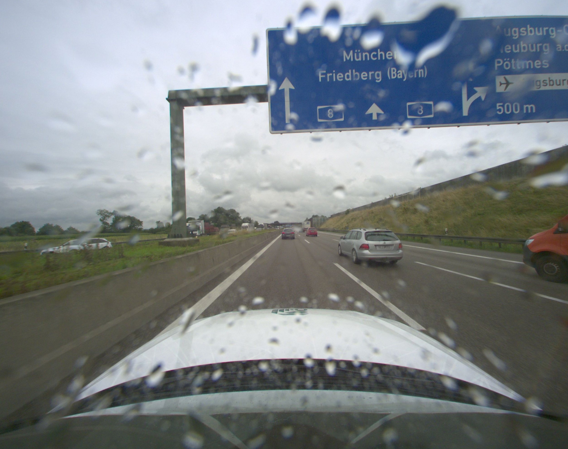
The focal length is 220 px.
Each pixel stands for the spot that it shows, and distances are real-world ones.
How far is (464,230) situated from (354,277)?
2013 centimetres

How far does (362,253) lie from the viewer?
7.20 meters

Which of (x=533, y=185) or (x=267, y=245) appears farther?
(x=533, y=185)

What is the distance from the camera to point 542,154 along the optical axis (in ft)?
70.2

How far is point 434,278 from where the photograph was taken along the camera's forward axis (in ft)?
20.6

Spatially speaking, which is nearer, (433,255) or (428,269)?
(428,269)

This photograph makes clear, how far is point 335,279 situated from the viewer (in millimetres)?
6284

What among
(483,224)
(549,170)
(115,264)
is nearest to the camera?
(115,264)

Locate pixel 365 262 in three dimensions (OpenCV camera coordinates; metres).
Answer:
(2.89, 1.34, 7.72)

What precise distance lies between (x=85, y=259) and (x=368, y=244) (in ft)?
25.3

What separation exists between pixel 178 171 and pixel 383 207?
53.5 meters

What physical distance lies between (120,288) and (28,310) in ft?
3.65

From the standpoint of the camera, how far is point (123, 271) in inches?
132

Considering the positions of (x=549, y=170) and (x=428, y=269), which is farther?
(x=549, y=170)

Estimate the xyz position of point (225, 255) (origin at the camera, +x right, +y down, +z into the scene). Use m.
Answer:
(-2.24, 1.16, 8.41)

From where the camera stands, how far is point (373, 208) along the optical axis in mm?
59887

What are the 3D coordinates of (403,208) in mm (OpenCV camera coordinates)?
(23277, -3083, 42374)

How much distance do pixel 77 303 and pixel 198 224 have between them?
3960 centimetres

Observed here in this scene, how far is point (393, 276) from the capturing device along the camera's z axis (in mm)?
6678

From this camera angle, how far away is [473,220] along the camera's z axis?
66.2 feet

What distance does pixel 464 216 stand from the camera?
22.7 m

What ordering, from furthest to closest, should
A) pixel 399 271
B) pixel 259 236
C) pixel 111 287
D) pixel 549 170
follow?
pixel 549 170 > pixel 259 236 > pixel 399 271 > pixel 111 287

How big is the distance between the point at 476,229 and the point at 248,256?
20.4 meters
